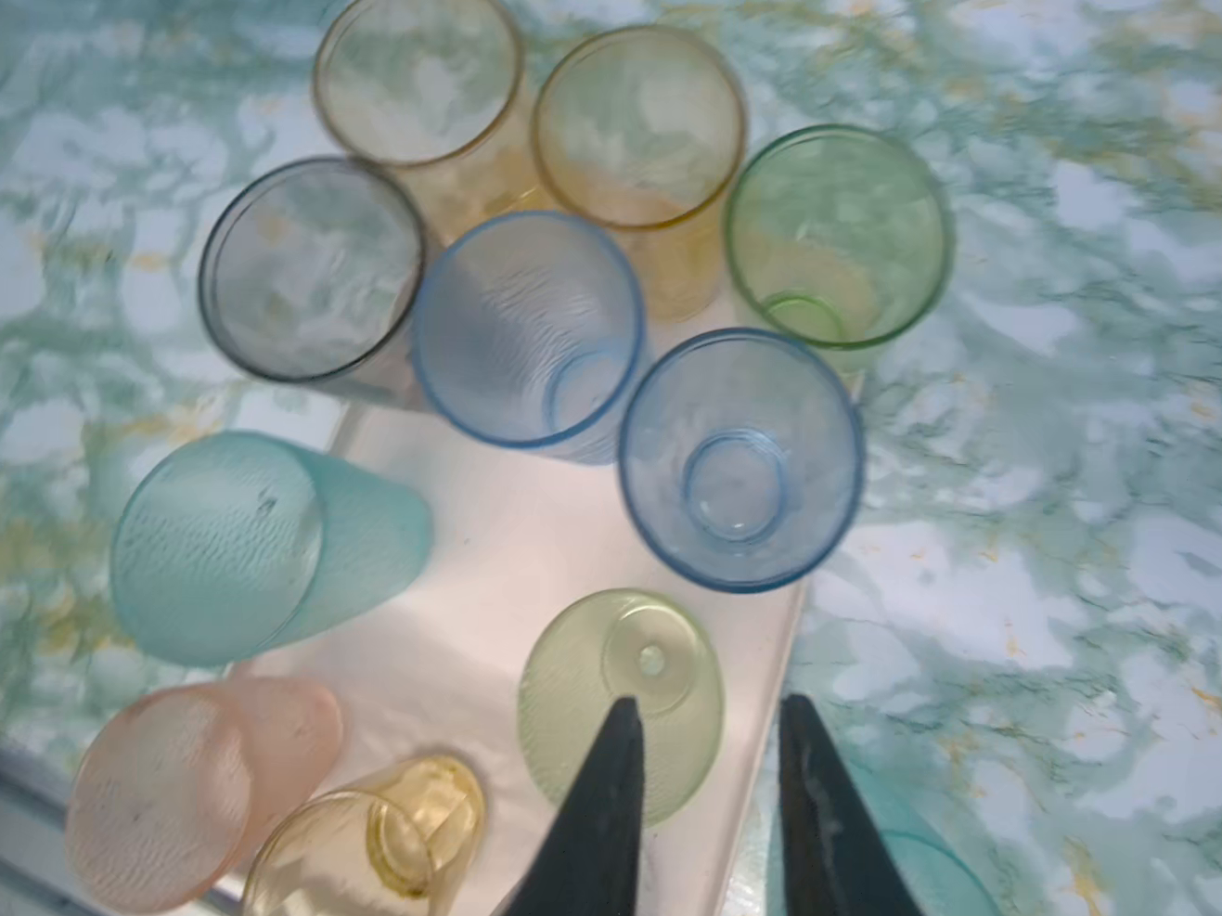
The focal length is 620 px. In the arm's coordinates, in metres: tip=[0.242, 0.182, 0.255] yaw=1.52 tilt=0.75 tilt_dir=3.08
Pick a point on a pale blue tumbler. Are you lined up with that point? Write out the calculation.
Pale blue tumbler: at (263, 542)
Spot straight below the gripper: (691, 638)
Error right in the image: about -0.158 m
Error up in the image: about 0.031 m
Image right, in the arm's axes = (cos(yaw), sin(yaw)) = (cos(1.52), sin(1.52)) = (0.051, 0.999)
Image up, in the arm's axes = (-sin(yaw), cos(yaw)) = (-0.999, 0.051)
Move = error right * image right + error up * image up = -0.158 * (0.051, 0.999) + 0.031 * (-0.999, 0.051) = (-0.039, -0.156) m
Target = tip + move = (0.242, 0.182) + (-0.039, -0.156) = (0.203, 0.026) m
Length of the move = sqrt((-0.039)^2 + (-0.156)^2) = 0.161 m
Lined up (within 0.02 m)? 0.161 >= 0.02, so no
